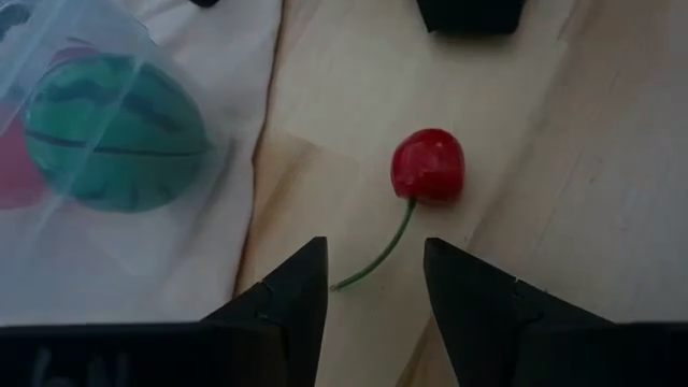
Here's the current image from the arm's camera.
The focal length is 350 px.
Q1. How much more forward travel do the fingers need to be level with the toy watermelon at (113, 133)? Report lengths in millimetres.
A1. The toy watermelon at (113, 133) is 21mm ahead.

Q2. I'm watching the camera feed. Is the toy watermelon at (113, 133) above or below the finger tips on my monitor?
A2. In the photo, the toy watermelon at (113, 133) is above the finger tips.

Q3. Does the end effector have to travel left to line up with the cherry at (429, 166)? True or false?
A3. false

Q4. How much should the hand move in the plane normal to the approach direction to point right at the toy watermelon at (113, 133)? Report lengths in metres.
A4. Move 0.090m to the left and 0.035m up.

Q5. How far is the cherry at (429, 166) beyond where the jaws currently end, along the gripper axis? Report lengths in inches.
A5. 0.4in along the approach axis.

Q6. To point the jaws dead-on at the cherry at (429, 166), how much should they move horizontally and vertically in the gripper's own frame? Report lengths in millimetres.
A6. Move the gripper 16mm to the right and 27mm up.

